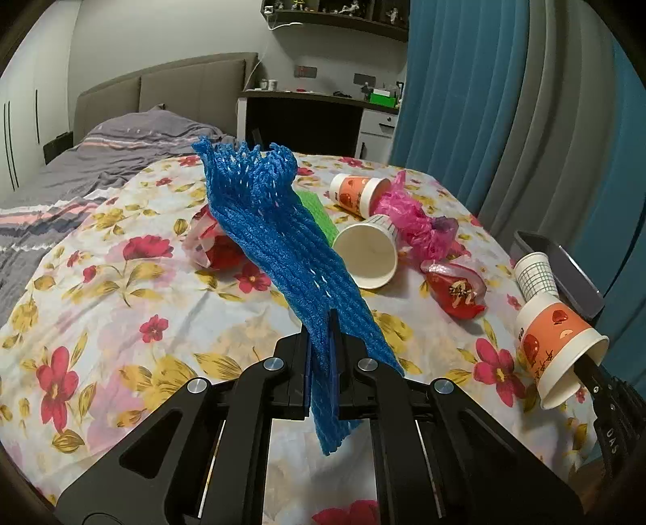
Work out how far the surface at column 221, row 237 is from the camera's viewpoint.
228 millimeters.
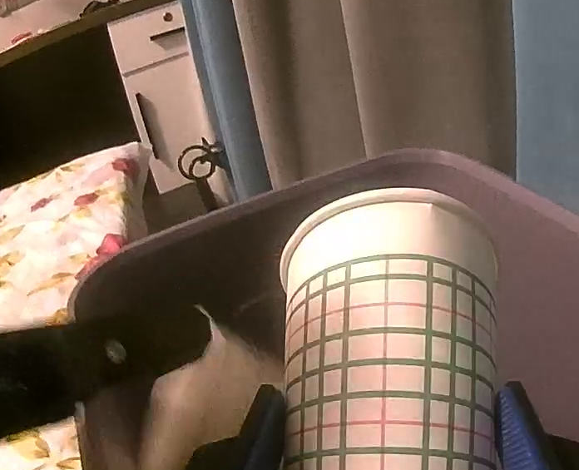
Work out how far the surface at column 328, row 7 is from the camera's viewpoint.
336 millimeters.
